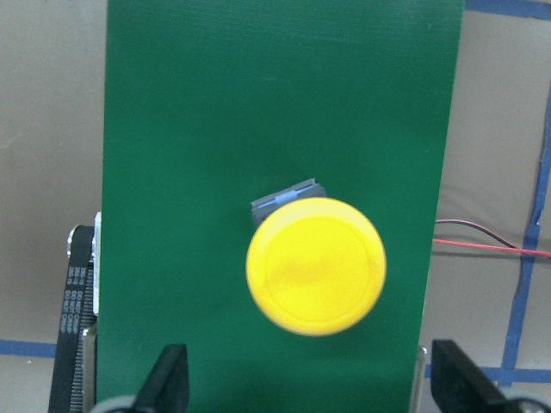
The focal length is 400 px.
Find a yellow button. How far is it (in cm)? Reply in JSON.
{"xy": [315, 266], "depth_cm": 13.9}
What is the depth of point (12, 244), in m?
0.247
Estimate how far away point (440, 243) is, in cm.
25.9
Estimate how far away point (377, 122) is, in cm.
17.4
